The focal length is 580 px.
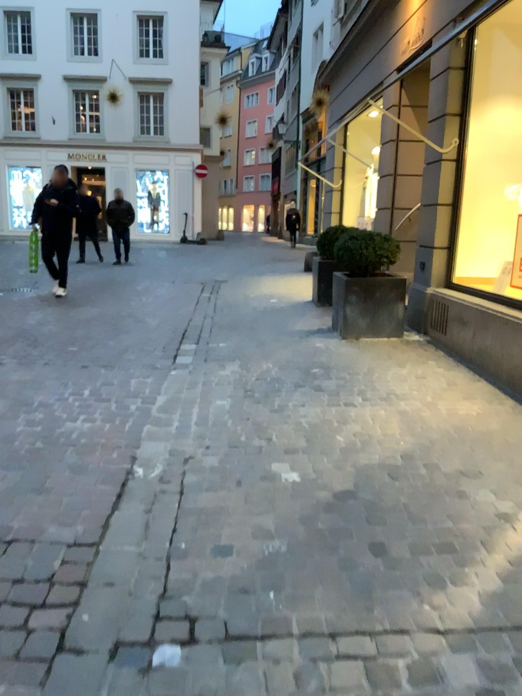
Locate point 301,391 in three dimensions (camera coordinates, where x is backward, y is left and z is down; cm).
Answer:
(-396, -29, 35)

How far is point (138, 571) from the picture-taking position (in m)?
2.03

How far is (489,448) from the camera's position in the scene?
306 centimetres

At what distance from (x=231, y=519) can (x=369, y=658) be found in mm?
855

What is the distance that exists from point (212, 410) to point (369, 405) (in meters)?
1.00

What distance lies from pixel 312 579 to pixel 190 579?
1.37ft

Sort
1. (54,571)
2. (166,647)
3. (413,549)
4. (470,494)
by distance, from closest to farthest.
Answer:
(166,647), (54,571), (413,549), (470,494)

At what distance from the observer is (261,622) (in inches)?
69.7

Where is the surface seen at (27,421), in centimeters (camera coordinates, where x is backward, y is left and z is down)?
(-326, 130, 45)

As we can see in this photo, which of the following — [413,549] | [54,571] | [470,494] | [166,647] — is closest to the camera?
[166,647]

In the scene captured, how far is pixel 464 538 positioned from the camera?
2.22m

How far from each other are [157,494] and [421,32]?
11.1 ft

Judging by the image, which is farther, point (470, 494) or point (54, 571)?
point (470, 494)

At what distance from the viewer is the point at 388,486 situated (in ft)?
8.63

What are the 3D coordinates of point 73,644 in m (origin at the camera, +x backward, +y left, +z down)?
(-1.67, 0.54, 0.87)

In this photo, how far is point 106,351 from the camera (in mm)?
4816

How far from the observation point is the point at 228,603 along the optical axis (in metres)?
1.85

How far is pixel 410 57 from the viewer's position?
4082 mm

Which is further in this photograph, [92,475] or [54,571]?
[92,475]

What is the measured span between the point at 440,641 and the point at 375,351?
11.1ft

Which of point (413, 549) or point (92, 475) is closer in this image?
point (413, 549)

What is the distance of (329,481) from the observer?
2.68m

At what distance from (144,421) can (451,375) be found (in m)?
2.32
